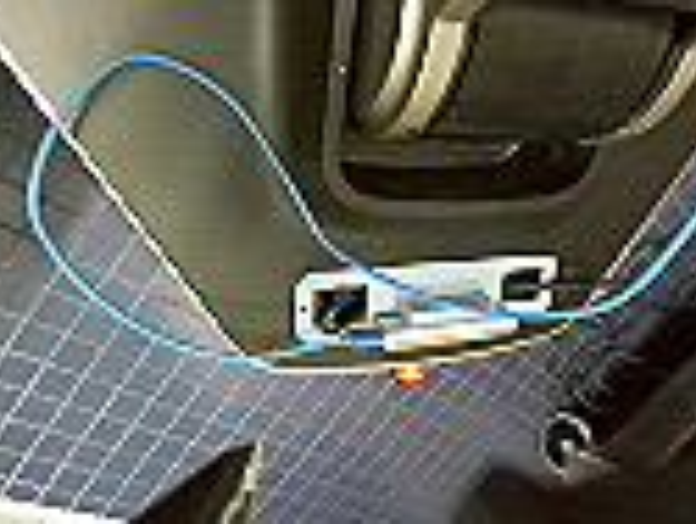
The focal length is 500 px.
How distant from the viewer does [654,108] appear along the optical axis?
0.949 ft

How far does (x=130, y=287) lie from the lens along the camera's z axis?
2.099 ft

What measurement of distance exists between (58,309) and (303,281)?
442mm

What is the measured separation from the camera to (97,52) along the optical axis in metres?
0.25

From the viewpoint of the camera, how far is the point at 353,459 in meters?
0.95

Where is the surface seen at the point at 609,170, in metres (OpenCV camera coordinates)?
(0.206, -0.072, 0.405)

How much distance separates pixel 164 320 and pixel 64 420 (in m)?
0.21

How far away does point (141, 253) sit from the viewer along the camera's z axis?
62.8cm

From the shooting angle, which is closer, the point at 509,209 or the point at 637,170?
the point at 509,209

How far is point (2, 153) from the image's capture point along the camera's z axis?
20.64 inches

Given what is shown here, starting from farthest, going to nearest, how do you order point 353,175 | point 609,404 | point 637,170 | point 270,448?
point 609,404, point 270,448, point 637,170, point 353,175

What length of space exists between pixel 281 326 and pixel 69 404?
1.664ft

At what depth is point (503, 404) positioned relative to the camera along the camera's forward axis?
1.05m

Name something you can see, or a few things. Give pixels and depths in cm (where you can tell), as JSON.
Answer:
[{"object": "blue cable", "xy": [36, 164]}, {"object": "dark blue tiled floor", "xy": [8, 348], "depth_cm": 61.3}]

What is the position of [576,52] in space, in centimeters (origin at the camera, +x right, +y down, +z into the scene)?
(11.0, -10.1, 24.7)

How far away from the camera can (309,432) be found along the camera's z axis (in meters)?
0.87

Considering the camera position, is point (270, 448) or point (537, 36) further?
point (270, 448)

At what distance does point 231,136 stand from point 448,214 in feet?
0.48
